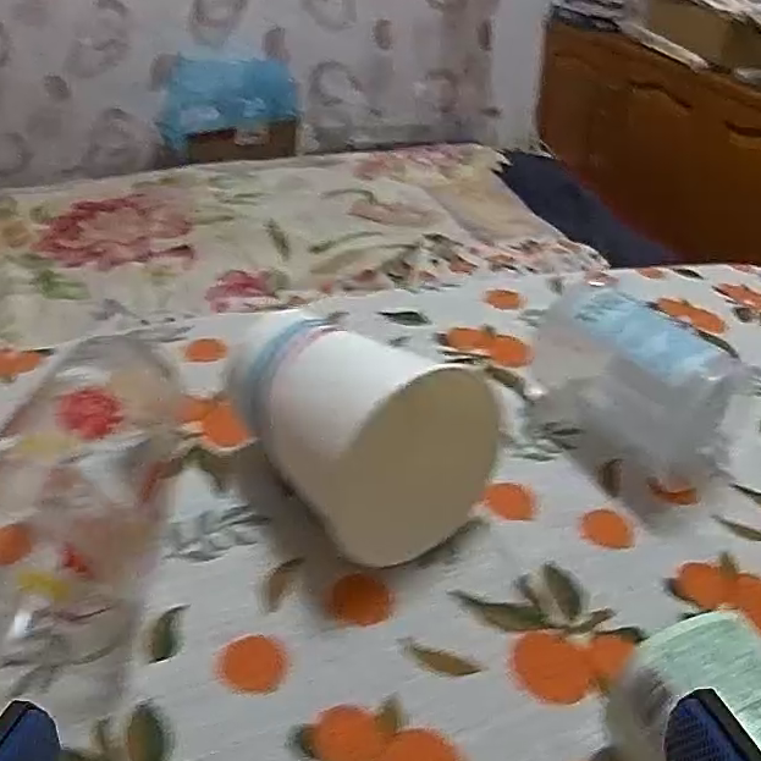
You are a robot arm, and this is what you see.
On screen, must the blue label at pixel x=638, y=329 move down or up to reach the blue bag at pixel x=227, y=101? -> Up
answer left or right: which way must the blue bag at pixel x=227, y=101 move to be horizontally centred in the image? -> Right
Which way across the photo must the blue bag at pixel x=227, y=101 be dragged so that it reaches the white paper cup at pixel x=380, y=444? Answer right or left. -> Right
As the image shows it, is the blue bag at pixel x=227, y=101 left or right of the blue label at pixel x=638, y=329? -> Left
